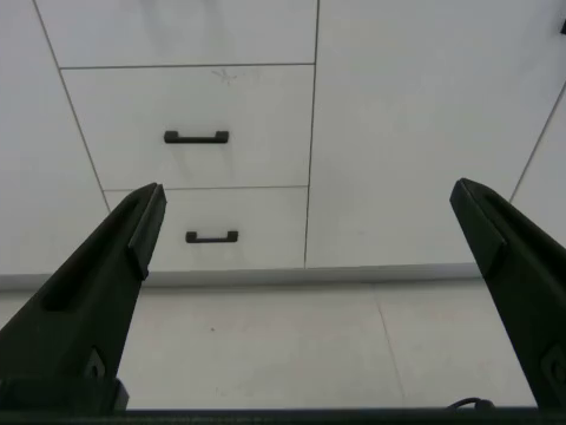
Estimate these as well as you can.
(1) In this picture, how far from the camera is pixel 339,137? Reply in plain English.
Solution: Relative to the camera, pixel 339,137 sits at a depth of 25.6 inches.
(2) How far does the camera sit from the drawers located at 196,124? Reply in plain English.
Solution: The drawers located at 196,124 has a depth from the camera of 24.9 inches.
(3) How far is it from pixel 379,93 over to pixel 301,180? Reply in plain English.
Solution: The real-world distance between pixel 379,93 and pixel 301,180 is approximately 7.7 inches.
(4) Please report the distance between the lens and pixel 412,281. Reply in plain English.
Solution: Pixel 412,281 is at a depth of 36.8 inches.
